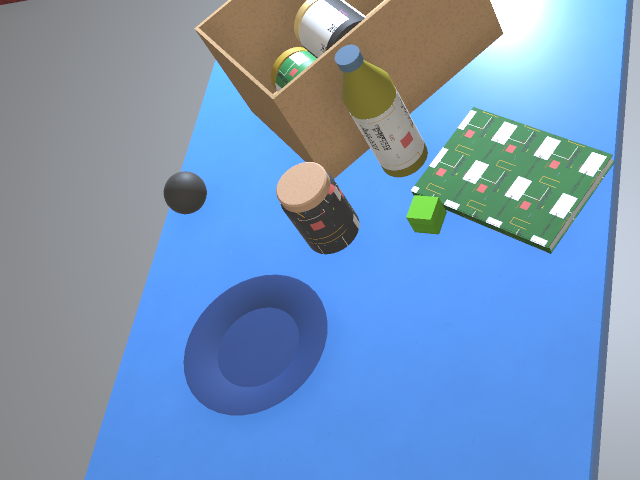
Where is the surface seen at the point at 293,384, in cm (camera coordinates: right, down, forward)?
(-3.0, 16.3, 130.6)

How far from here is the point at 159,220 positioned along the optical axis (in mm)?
2723

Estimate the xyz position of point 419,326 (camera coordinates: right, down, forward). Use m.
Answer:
(0.112, 0.097, 1.298)

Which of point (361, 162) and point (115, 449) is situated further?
point (361, 162)

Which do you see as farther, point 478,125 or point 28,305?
point 28,305

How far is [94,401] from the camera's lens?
249.4cm

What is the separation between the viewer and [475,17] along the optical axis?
1452 mm

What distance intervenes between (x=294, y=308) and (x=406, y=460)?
0.822ft

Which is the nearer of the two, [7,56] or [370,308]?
[370,308]

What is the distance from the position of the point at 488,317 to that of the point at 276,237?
317 millimetres

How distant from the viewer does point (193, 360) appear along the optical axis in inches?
54.46

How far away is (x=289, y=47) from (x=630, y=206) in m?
0.939

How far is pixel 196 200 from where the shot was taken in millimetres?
1505

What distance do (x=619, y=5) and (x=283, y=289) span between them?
0.549 meters

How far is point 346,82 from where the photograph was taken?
4.330ft

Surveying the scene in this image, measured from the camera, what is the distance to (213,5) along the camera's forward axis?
3.096 m

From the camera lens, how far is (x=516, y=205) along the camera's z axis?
1.320 meters
